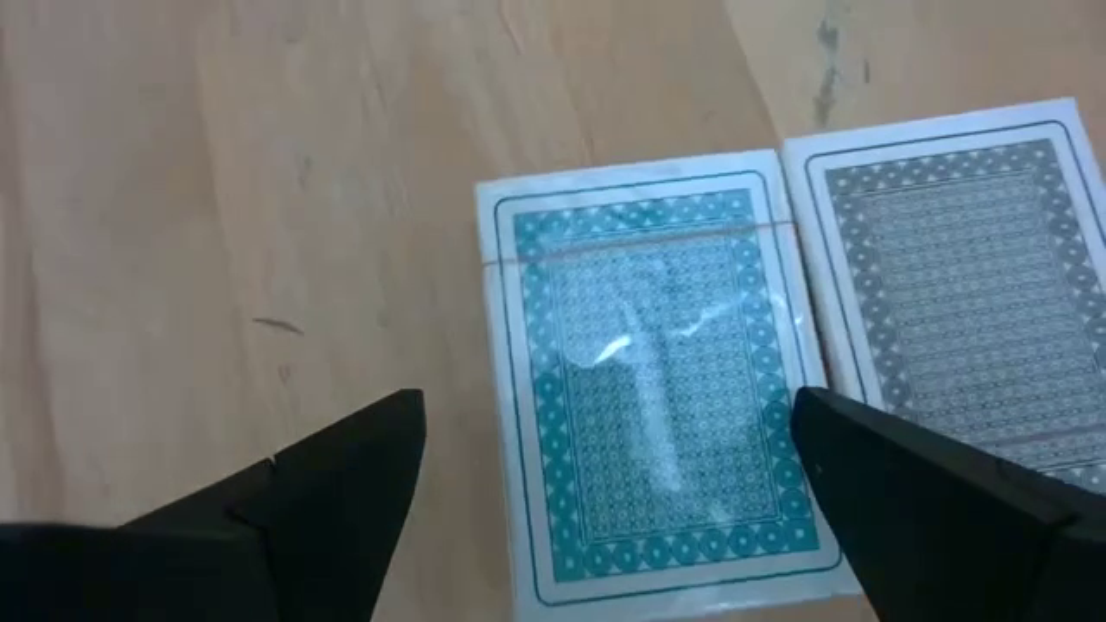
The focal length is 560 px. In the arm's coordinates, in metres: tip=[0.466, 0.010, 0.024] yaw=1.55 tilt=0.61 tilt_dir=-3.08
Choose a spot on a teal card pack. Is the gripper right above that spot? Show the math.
Teal card pack: pixel (657, 374)
Where the gripper would land: (608, 410)
Error right in the image: about 0.010 m
Error up in the image: about 0.007 m
Image right, in the arm's axes = (cos(yaw), sin(yaw)) = (cos(1.55), sin(1.55)) = (0.021, 1.000)
Image up, in the arm's axes = (-sin(yaw), cos(yaw)) = (-1.000, 0.021)
Move = error right * image right + error up * image up = 0.010 * (0.021, 1.000) + 0.007 * (-1.000, 0.021) = (-0.007, 0.010) m
New position = tip + move = (0.466, 0.010) + (-0.007, 0.010) = (0.459, 0.020) m
Distance to move = sqrt((-0.007)^2 + 0.010^2) = 0.012 m
Lined up (within 0.02 m)? 0.012 < 0.02, so yes
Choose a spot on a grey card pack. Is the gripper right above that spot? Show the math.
Grey card pack: pixel (968, 284)
Where the gripper would land: (608, 410)
Error right in the image: about 0.075 m
Error up in the image: about 0.026 m
Image right, in the arm's axes = (cos(yaw), sin(yaw)) = (cos(1.55), sin(1.55)) = (0.021, 1.000)
Image up, in the arm's axes = (-sin(yaw), cos(yaw)) = (-1.000, 0.021)
Move = error right * image right + error up * image up = 0.075 * (0.021, 1.000) + 0.026 * (-1.000, 0.021) = (-0.024, 0.076) m
New position = tip + move = (0.466, 0.010) + (-0.024, 0.076) = (0.442, 0.086) m
Distance to move = sqrt((-0.024)^2 + 0.076^2) = 0.080 m
Lined up (within 0.02 m)? 0.080 >= 0.02, so no
